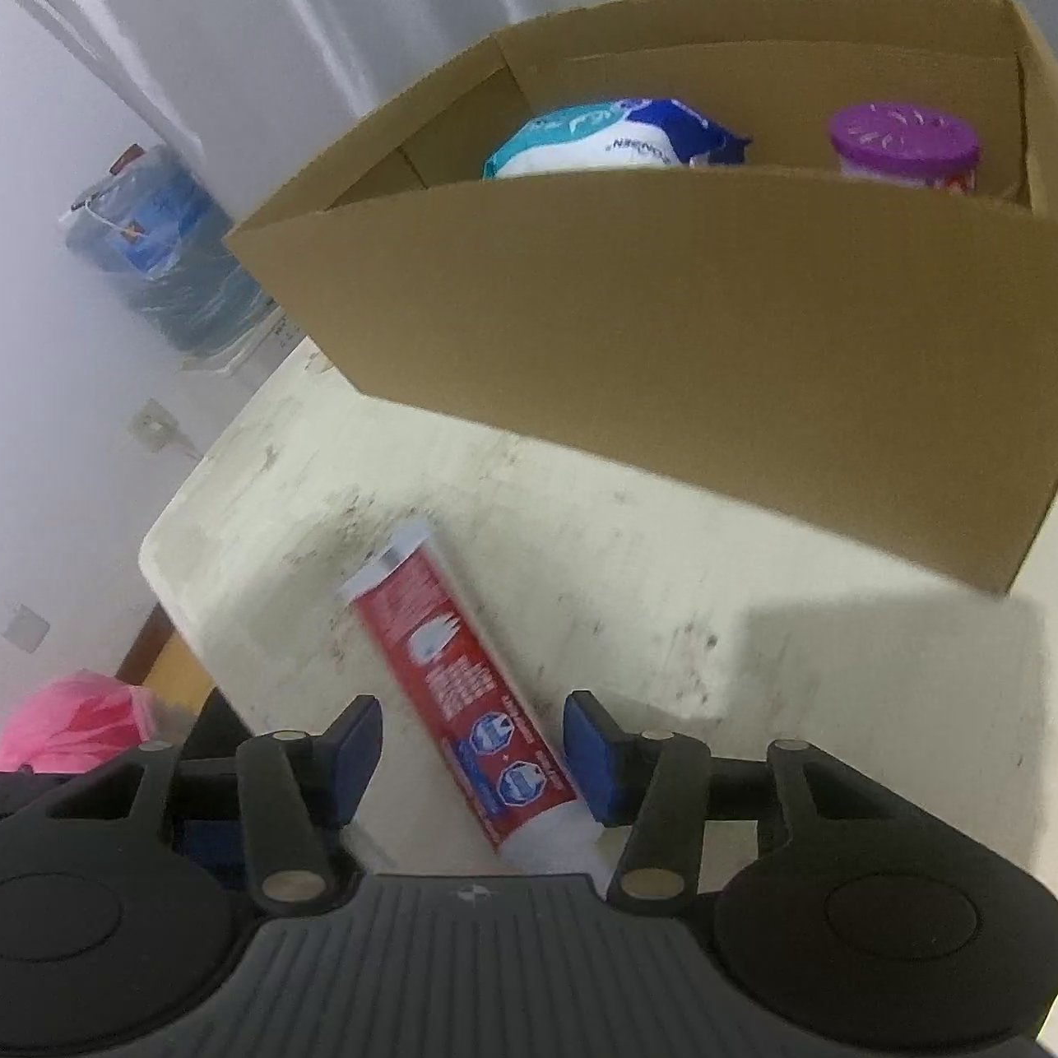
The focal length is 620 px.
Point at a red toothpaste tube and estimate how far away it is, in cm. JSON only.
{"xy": [522, 796], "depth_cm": 15.8}
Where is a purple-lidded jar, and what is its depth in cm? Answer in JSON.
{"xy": [892, 142], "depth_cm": 15.4}
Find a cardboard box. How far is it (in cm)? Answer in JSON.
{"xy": [874, 362], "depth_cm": 9.9}
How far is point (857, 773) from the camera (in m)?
0.076
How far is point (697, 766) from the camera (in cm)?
8.6
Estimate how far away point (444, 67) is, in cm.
25.6
